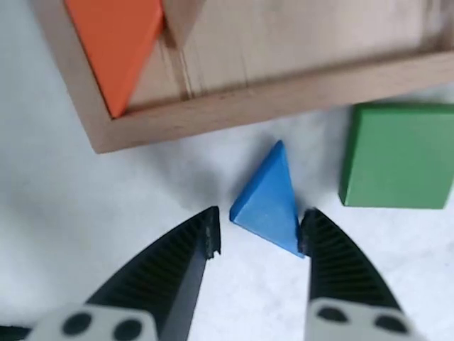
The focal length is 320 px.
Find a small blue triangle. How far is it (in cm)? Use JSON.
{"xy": [266, 202], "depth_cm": 11.7}
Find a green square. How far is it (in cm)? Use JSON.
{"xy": [397, 155], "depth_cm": 10.8}
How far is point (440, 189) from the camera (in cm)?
11.1
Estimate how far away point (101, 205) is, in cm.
12.7
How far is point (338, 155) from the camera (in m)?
0.119
